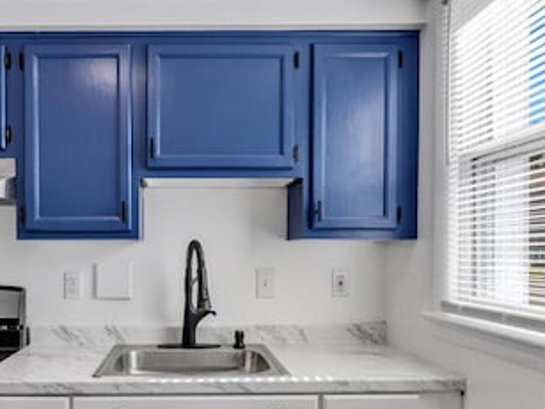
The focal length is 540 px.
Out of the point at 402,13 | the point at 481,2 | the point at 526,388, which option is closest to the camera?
the point at 526,388

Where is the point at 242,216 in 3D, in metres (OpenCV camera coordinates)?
(-0.14, 0.05, 2.36)

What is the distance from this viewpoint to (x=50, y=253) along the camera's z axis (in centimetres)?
219

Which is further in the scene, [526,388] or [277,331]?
[277,331]

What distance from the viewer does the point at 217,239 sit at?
2330mm

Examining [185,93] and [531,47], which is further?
[185,93]

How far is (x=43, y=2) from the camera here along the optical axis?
6.42ft

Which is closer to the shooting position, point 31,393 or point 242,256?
point 31,393

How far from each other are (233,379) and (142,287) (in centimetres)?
77

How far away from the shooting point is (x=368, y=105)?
7.18 ft

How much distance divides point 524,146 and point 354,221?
0.69 meters

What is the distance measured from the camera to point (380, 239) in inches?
85.2

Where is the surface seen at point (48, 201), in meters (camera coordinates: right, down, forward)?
(-0.85, -0.01, 1.94)

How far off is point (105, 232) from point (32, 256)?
0.46 m

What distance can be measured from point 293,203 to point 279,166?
22cm

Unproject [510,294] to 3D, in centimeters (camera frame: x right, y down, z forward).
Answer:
(64, 26, 162)

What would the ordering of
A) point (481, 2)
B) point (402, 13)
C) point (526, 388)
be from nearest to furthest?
point (526, 388) < point (481, 2) < point (402, 13)

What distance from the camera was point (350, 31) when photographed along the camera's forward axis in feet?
7.19

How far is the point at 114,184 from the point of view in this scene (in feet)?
6.55

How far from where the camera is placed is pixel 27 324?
2.14m

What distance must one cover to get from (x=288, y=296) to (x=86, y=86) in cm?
120

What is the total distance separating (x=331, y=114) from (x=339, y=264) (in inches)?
25.9

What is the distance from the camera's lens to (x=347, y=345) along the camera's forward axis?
91.4 inches
